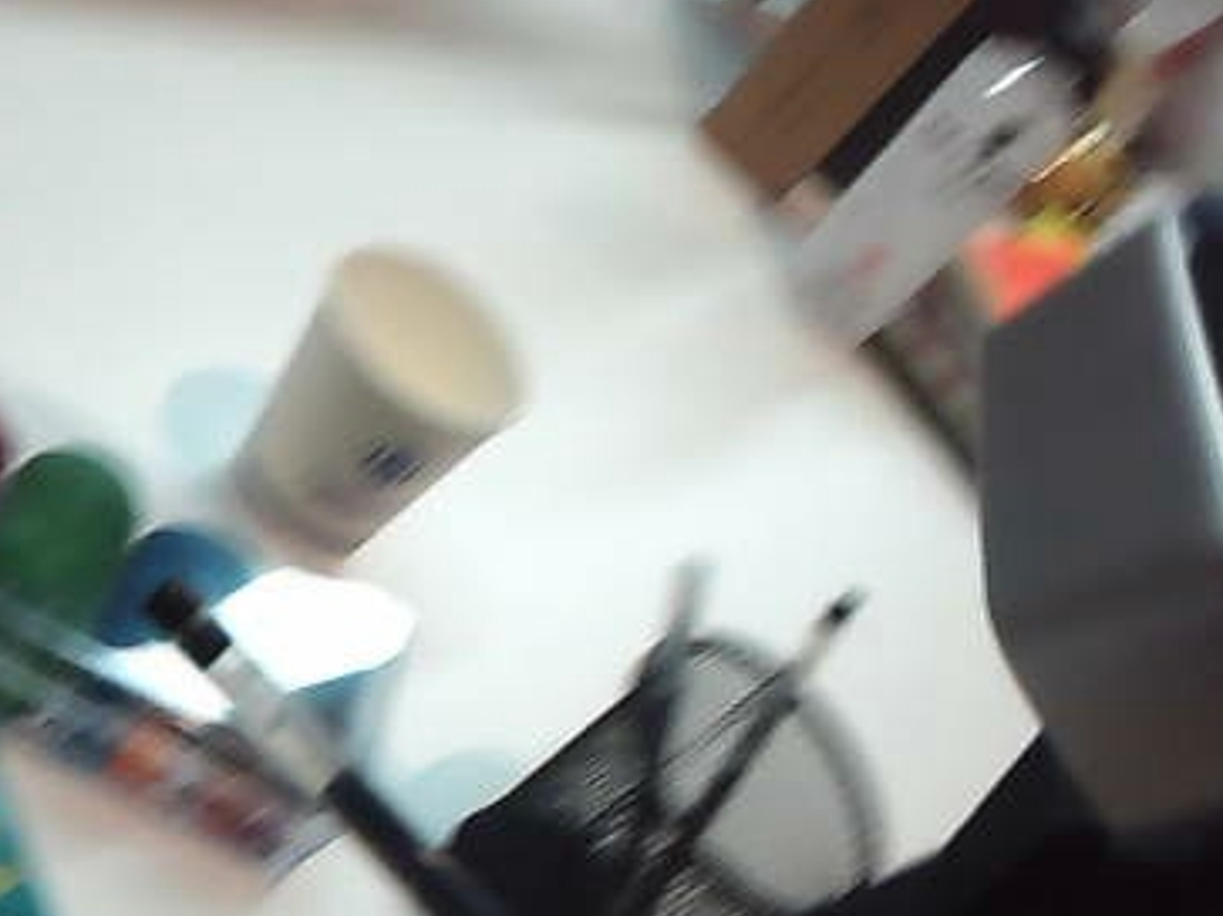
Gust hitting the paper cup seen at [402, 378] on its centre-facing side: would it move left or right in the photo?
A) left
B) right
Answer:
A
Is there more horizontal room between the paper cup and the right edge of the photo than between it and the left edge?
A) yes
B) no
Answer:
A
